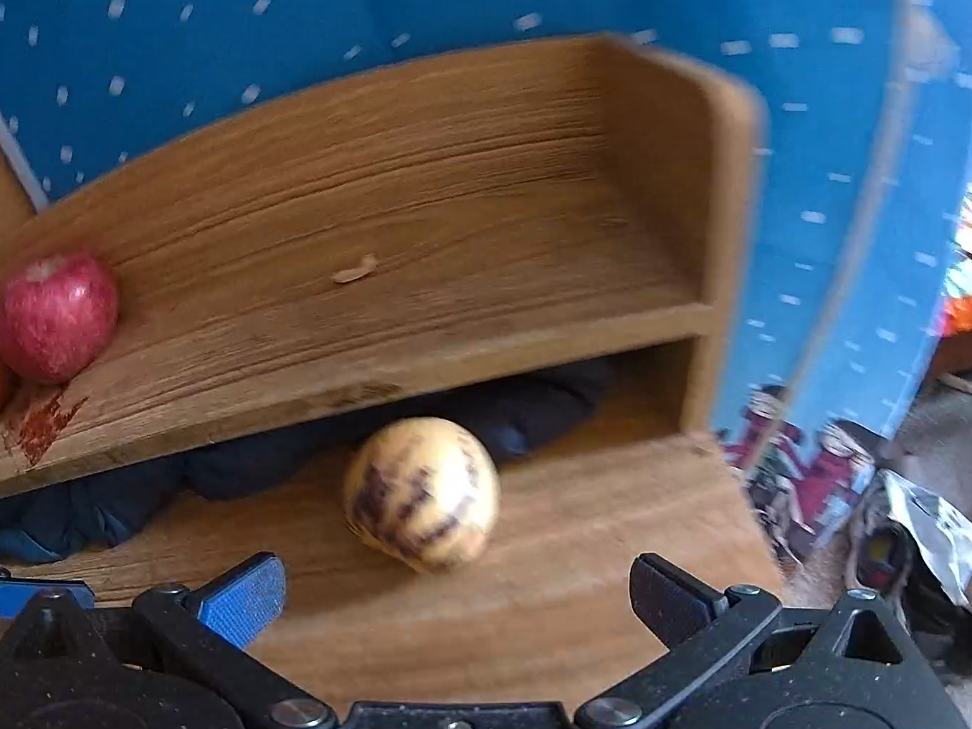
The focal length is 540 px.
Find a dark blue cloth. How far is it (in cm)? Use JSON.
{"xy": [93, 508], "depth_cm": 21.5}
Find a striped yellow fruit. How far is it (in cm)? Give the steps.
Location: (421, 494)
Opposite edges: (355, 454), (494, 527)
Apparent size = sqrt((494 - 355)**2 + (527 - 454)**2) = 157 px
Actual size ~ 5.1 cm
Distance = focal length * actual size / apparent size = 540 * 5.1 / 157 = 17.5 cm
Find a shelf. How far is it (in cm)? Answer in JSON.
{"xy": [380, 236], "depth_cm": 21.8}
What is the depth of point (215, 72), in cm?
17.7
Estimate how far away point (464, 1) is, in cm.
17.4
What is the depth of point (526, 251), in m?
0.193
